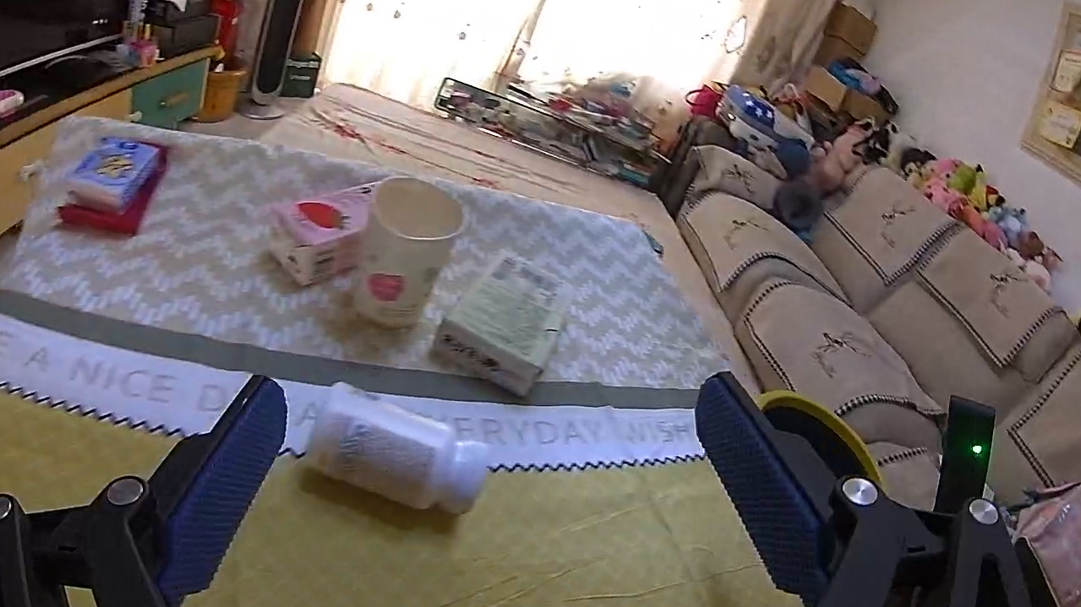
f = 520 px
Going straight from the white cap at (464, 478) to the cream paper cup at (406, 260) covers 14.0 centimeters.
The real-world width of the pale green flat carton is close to 7.4 centimeters.
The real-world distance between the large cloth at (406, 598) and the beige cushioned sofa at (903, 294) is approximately 207.3 centimeters.
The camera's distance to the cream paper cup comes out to 31.7 centimeters.
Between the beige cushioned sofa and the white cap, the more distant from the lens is the beige cushioned sofa.
